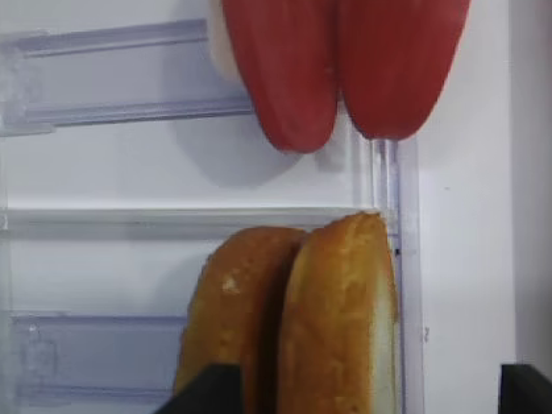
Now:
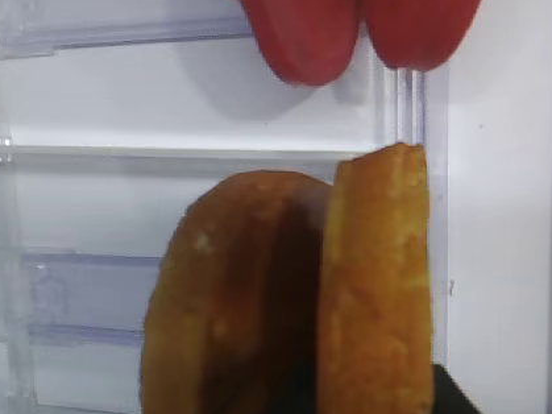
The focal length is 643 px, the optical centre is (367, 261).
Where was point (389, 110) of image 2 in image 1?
[365, 176]
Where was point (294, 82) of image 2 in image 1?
[285, 149]
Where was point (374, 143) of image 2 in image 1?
[352, 204]
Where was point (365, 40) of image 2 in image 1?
[343, 115]
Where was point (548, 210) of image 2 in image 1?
[510, 261]
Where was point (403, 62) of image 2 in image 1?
[379, 133]
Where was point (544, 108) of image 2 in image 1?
[502, 173]
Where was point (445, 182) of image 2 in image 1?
[418, 239]
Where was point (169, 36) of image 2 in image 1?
[165, 114]
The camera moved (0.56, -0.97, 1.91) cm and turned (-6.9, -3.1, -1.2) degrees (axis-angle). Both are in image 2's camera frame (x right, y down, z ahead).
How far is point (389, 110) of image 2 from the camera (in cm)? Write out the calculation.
In image 1: (365, 176)
Lens distortion: small
With the camera's turn undone = (365, 176) rotated by (6.9, 3.1, 1.2) degrees = (403, 96)
Disparity in x = 403 - 389 = 14 px
Pixels from centre = 403 - 367 = 36 px
Depth = (focal length * move right - pixels from centre * move ahead) / disparity = (643 * 0.56 - 36 * 1.91) / 14 = (360.08 - 68.76) / 14 = 291.32 / 14 = 20.8 cm
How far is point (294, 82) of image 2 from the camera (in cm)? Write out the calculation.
In image 1: (285, 149)
Lens distortion: small
With the camera's turn undone = (285, 149) rotated by (6.9, 3.1, 1.2) degrees = (322, 67)
Disparity in x = 322 - 294 = 28 px
Pixels from centre = 322 - 367 = -45 px
Depth = (focal length * move right - pixels from centre * move ahead) / disparity = (643 * 0.56 - (-45) * 1.91) / 28 = (360.08 - (-85.95)) / 28 = 446.03 / 28 = 15.9 cm
